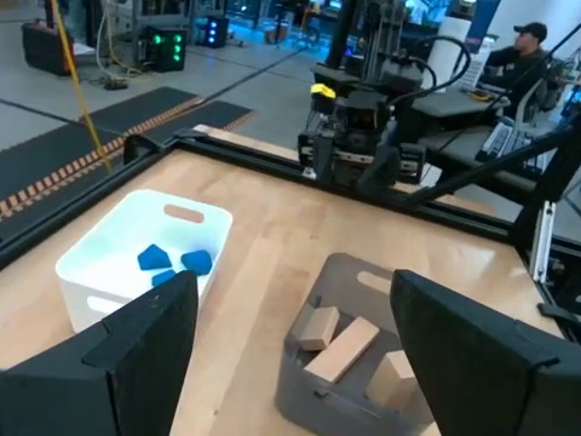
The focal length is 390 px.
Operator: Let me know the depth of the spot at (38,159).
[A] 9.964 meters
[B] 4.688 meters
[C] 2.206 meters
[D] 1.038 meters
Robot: C
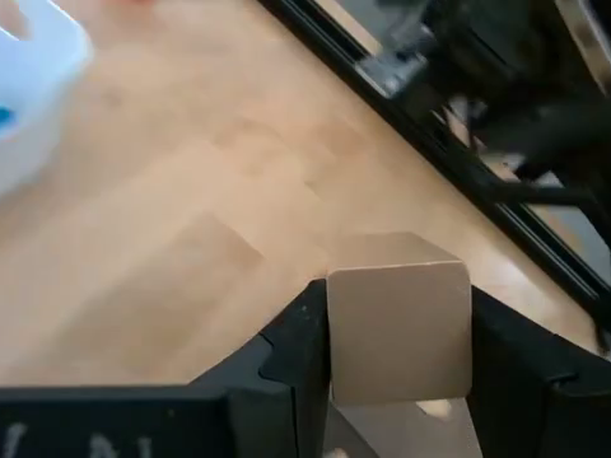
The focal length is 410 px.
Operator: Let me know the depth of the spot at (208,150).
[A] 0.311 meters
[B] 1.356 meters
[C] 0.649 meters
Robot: A
